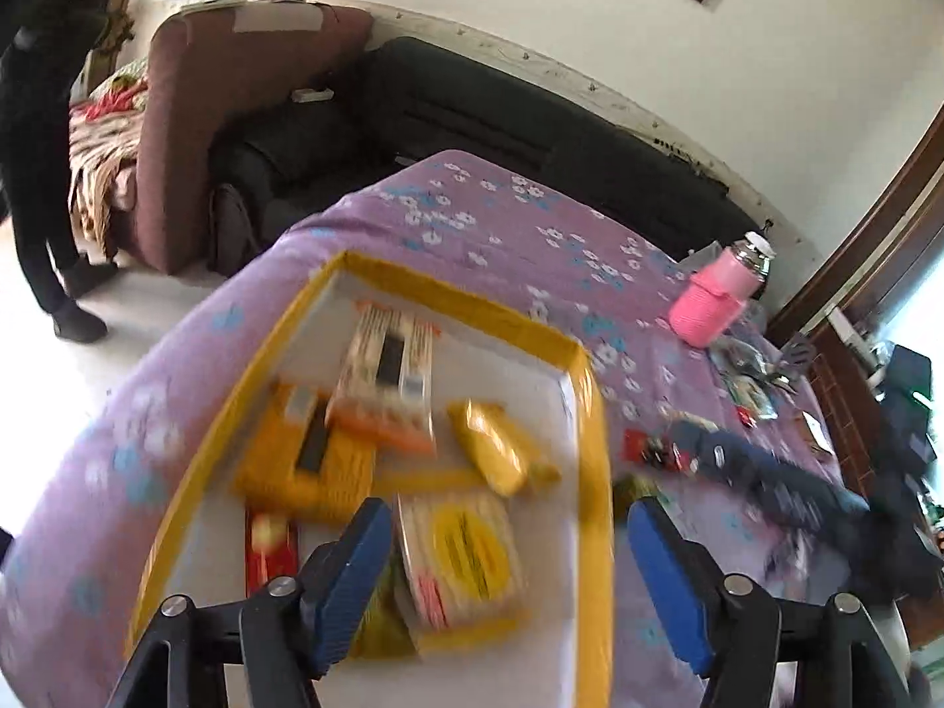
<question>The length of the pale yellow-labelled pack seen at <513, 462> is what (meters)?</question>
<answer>It measures roughly 0.072 meters.</answer>
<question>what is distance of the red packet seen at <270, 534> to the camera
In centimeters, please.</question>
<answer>Somewhere near 17.3 centimeters.</answer>
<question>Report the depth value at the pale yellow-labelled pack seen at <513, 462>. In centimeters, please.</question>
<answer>Its depth is about 23.7 centimeters.</answer>
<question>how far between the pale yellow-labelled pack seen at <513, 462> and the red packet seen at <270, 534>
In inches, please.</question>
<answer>It comes to 5.6 inches.</answer>
